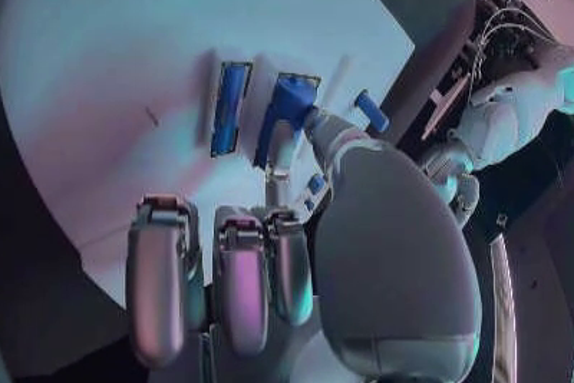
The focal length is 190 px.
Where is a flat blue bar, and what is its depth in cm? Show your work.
Position in the image: (231, 108)
Edge pixels: (221, 154), (237, 62)
Size in the image = √((237 − 221)² + (154 − 62)²) = 93 px
Actual size ≈ 5.0 cm
Depth = focal length × actual size / size in the image = 190 × 5.0 / 93 = 10.2 cm
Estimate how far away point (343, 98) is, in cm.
19.4
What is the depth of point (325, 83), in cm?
16.2
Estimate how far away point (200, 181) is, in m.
0.140
